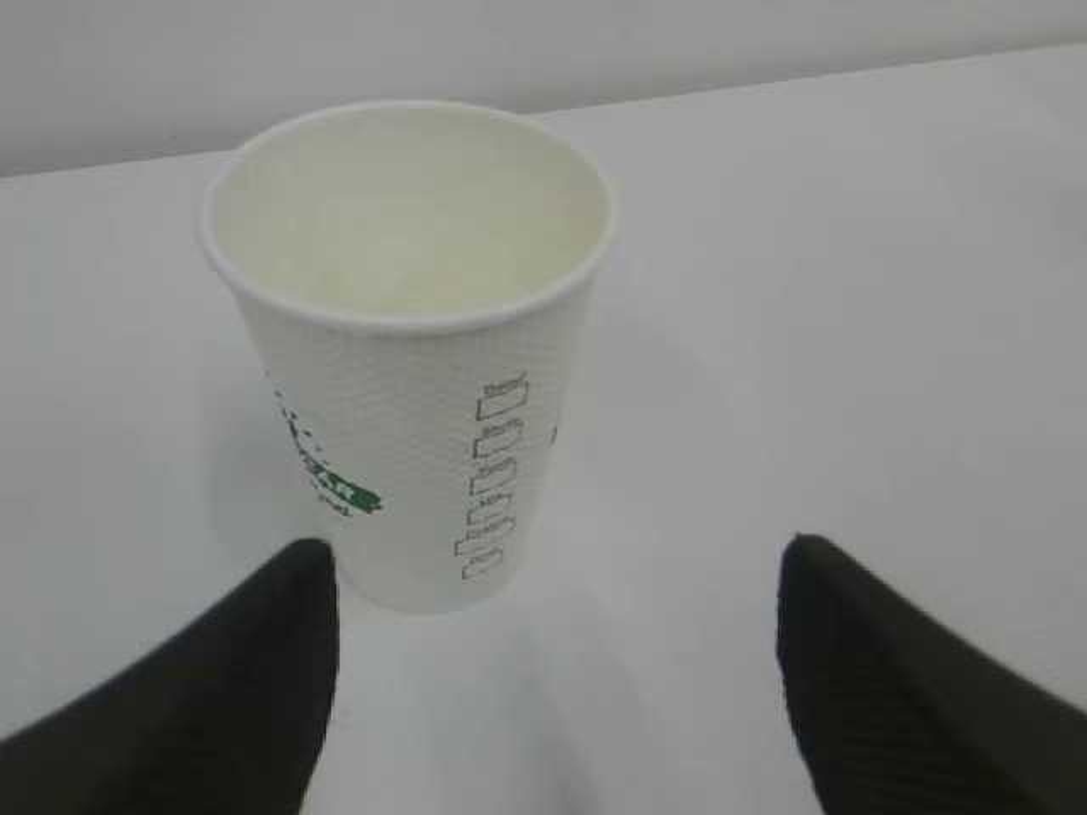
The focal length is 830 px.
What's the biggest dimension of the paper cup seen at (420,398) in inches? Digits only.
4.3
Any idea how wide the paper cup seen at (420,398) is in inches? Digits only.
2.9
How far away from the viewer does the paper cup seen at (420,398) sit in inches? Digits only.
6.3
